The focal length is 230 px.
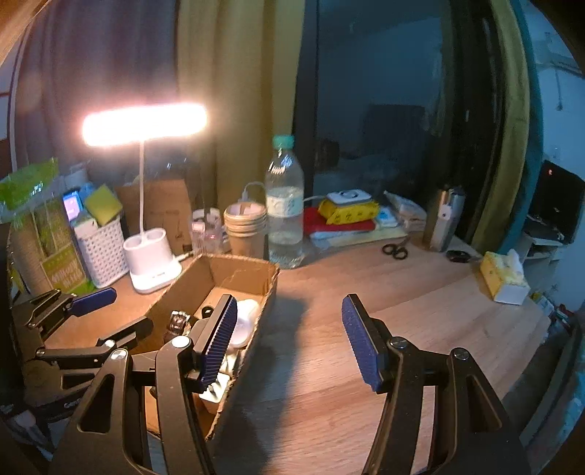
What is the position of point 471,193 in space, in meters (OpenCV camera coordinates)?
(0.886, -0.219, 0.813)

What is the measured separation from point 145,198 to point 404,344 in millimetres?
447

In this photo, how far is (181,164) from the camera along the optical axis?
0.429 meters

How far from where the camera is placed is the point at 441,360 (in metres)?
0.064

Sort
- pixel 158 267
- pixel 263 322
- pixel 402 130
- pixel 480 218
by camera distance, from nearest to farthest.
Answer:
pixel 263 322
pixel 158 267
pixel 402 130
pixel 480 218

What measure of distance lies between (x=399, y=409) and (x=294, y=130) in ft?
2.015

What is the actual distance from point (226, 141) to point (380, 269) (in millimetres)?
428

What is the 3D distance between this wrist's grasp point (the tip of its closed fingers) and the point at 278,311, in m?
0.209

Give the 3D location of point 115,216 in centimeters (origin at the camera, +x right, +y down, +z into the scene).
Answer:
(-32.4, -4.2, 32.8)

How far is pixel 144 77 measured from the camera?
0.300m

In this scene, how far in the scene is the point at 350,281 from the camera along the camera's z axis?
15.20 inches

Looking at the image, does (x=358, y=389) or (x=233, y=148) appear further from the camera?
(x=233, y=148)

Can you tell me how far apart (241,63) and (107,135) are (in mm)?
341

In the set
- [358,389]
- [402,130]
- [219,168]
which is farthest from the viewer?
[402,130]

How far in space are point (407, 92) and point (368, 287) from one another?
758 millimetres

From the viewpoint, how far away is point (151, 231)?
38.0 cm

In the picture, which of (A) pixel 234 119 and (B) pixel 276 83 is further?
(A) pixel 234 119

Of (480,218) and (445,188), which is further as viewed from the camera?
(480,218)

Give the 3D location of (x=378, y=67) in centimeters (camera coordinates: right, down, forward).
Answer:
(30.4, -57.9, 54.8)

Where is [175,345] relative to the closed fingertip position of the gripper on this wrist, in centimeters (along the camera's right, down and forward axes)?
(-4.4, 0.4, -5.9)

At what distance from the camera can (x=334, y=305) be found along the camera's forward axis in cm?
33.6

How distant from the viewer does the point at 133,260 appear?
13.36 inches

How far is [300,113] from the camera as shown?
21.15 inches

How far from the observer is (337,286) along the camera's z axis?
37.6 cm

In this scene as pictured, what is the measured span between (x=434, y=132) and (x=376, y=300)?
2.912 feet

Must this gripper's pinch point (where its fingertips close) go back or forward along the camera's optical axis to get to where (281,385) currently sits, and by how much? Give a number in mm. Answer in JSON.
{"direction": "forward", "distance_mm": 91}

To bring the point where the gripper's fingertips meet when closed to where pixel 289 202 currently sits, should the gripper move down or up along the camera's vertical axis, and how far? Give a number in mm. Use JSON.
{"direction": "up", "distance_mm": 94}
